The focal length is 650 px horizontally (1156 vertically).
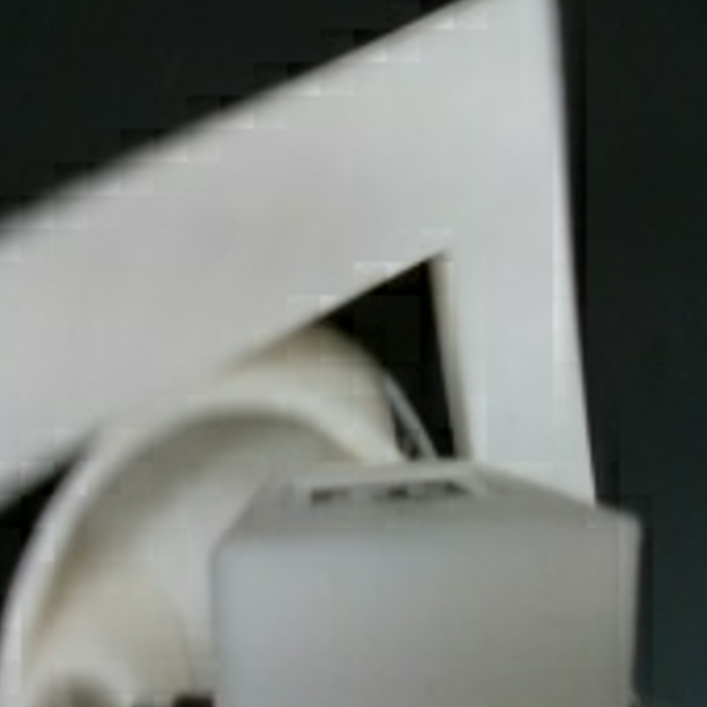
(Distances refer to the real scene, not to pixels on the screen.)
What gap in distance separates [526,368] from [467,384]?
0.010 m

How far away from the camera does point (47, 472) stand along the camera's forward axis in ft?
0.464

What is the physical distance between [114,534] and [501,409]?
0.076 metres

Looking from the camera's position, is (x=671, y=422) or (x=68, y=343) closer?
(x=68, y=343)

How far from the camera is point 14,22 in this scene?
129mm

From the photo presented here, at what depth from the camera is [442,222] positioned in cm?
11.1

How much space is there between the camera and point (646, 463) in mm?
150

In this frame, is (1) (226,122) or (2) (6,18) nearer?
(1) (226,122)

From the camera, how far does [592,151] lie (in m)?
0.138

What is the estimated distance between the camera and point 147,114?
13.2 cm

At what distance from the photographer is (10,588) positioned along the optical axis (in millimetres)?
146

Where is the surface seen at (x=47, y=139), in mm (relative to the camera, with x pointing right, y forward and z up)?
(-60, 132, 24)

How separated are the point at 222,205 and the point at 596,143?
79mm

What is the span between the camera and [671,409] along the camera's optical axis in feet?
0.486

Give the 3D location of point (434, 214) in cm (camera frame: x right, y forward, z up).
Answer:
(1.4, 11.1, 1.3)

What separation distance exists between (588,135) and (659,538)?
57 millimetres

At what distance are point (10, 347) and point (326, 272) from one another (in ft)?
0.172

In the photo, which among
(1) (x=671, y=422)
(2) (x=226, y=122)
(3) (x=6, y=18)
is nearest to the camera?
(2) (x=226, y=122)

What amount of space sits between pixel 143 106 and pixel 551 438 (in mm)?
87

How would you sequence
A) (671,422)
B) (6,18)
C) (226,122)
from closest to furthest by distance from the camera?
(226,122)
(6,18)
(671,422)

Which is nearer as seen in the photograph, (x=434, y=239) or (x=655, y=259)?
(x=434, y=239)

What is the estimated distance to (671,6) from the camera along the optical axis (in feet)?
0.443

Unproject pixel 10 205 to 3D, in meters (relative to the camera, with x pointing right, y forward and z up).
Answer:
(-0.069, 0.133, 0.017)
